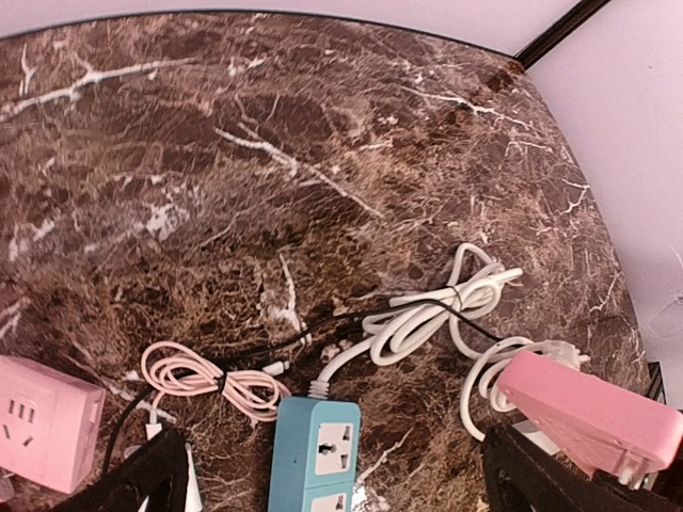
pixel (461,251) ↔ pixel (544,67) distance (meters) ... 0.607
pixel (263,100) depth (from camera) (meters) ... 0.318
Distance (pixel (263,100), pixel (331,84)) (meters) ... 0.086
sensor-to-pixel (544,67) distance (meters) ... 0.643
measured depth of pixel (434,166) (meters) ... 0.384
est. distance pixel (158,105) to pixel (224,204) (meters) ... 0.112
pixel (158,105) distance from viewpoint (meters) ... 0.273
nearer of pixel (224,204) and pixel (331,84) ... pixel (224,204)
